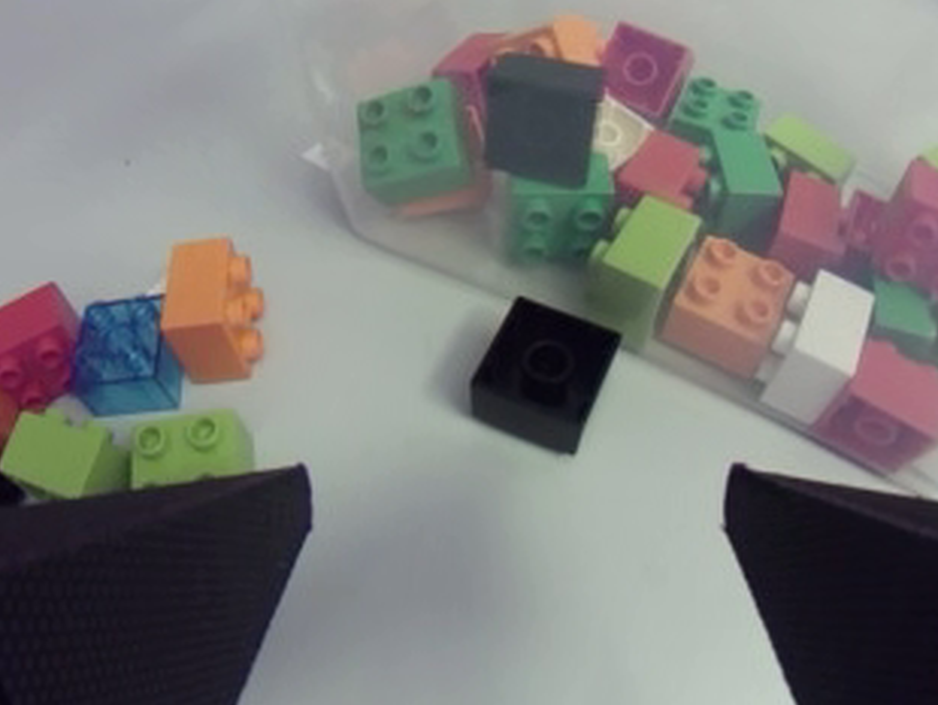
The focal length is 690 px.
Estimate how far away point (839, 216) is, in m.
0.13
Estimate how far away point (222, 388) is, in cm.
19.6
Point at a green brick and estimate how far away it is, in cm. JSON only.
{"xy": [195, 446], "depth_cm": 16.2}
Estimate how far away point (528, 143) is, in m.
0.16
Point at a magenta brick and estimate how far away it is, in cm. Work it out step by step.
Pixel: (646, 59)
Edges: (607, 52), (680, 89)
Size in the image = √((680 − 607)² + (89 − 52)²) = 82 px
Real size ≈ 1.6 cm
Depth = focal length × real size ÷ size in the image = 690 × 1.6 ÷ 82 = 13.5 cm
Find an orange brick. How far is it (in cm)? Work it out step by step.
Pixel: (724, 313)
Edges: (681, 283), (777, 329)
Size in the image = √((777 − 681)² + (329 − 283)²) = 106 px
Real size ≈ 2.8 cm
Depth = focal length × real size ÷ size in the image = 690 × 2.8 ÷ 106 = 18.2 cm
